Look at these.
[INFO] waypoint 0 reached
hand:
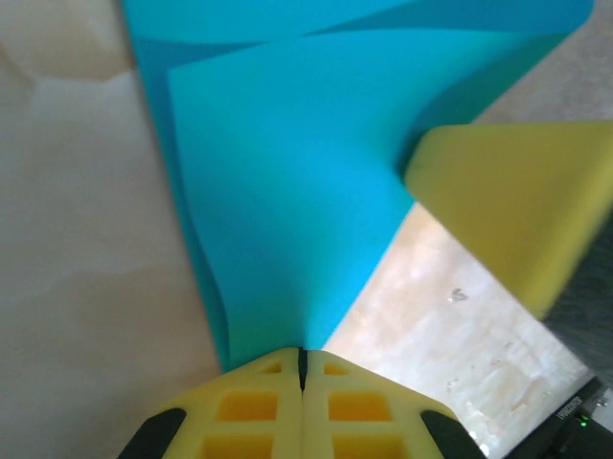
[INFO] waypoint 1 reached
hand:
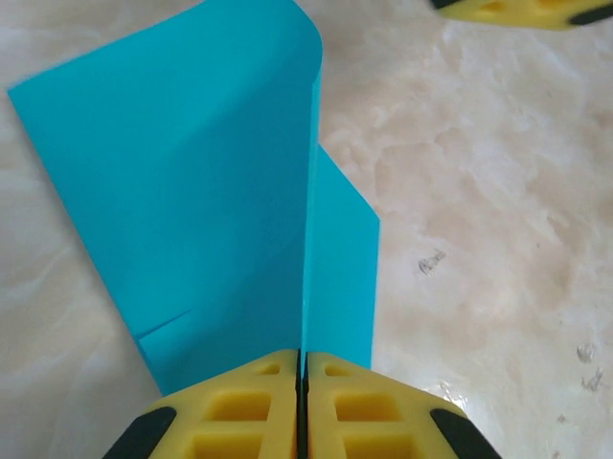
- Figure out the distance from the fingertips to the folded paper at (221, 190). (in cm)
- 7.1 cm
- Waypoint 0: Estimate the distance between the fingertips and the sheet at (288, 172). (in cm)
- 5.1 cm
